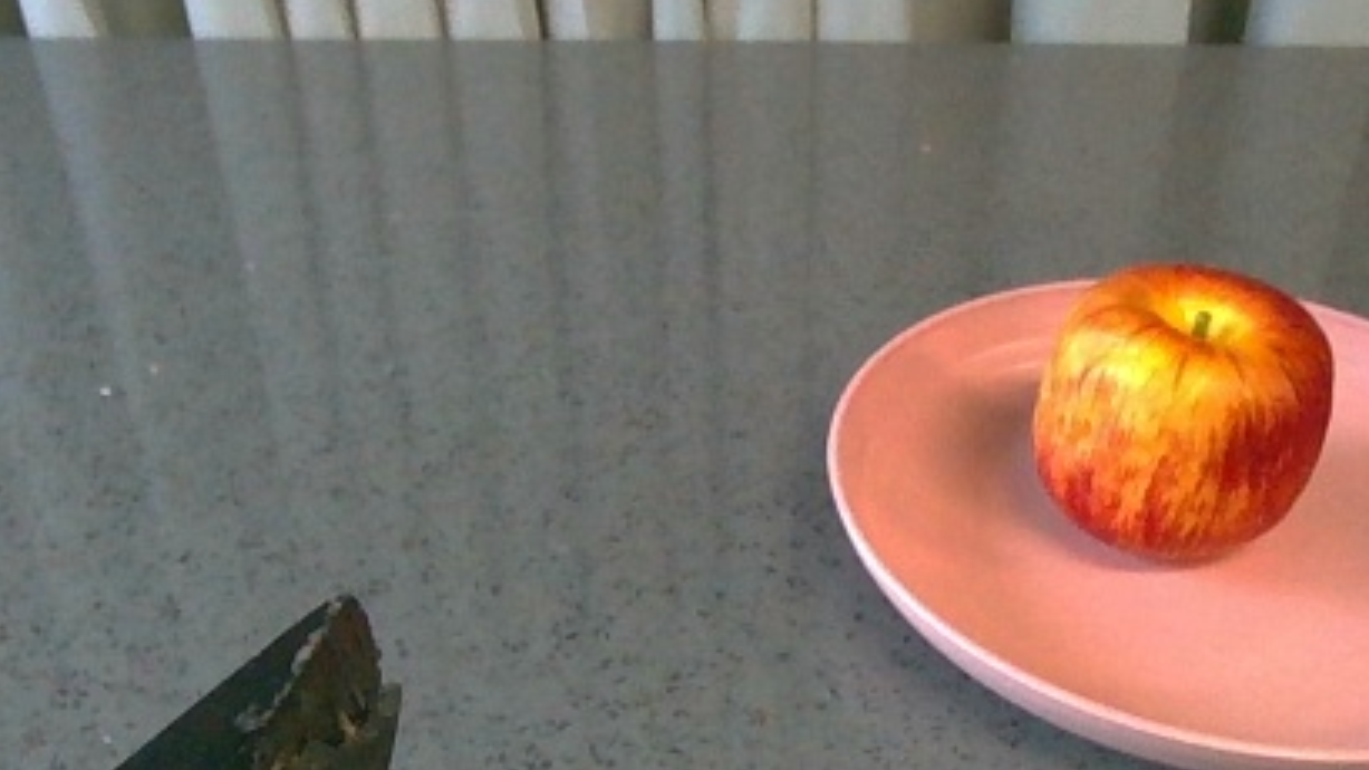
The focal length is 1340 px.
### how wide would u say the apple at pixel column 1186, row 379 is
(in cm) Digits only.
6.7

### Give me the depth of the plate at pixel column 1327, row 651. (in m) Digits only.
0.312

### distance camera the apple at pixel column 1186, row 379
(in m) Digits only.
0.302

